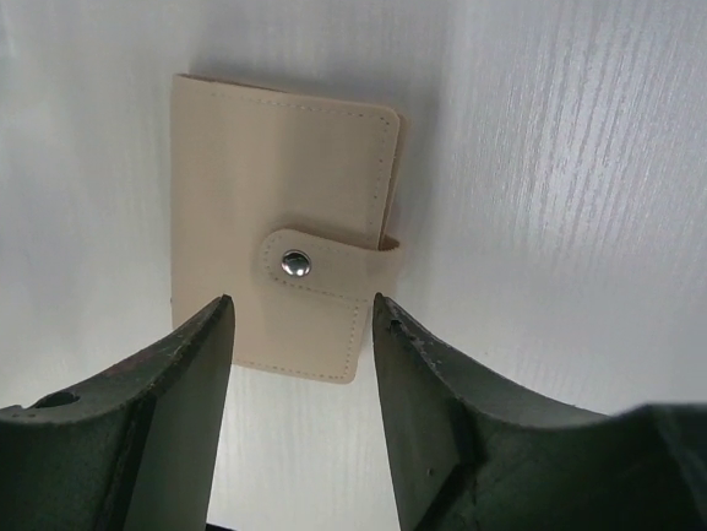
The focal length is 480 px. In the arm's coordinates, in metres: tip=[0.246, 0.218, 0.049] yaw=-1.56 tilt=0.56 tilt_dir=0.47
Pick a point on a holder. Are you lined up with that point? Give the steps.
Holder: at (278, 237)
Where the gripper would land: (313, 287)
Offset right in the picture ≈ -0.011 m
Offset up in the picture ≈ 0.017 m
Picture right, in the arm's axes = (cos(yaw), sin(yaw)) = (cos(-1.56), sin(-1.56)) = (0.011, -1.000)
Picture up, in the arm's axes = (-sin(yaw), cos(yaw)) = (1.000, 0.011)
Move = offset right × picture right + offset up × picture up = -0.011 × (0.011, -1.000) + 0.017 × (1.000, 0.011) = (0.017, 0.011) m
New position = tip + move = (0.246, 0.218) + (0.017, 0.011) = (0.263, 0.229) m
Distance to move = √(0.017² + 0.011²) = 0.02025 m
Lined up (within 0.02 m)? 0.02025 ≥ 0.02, so no
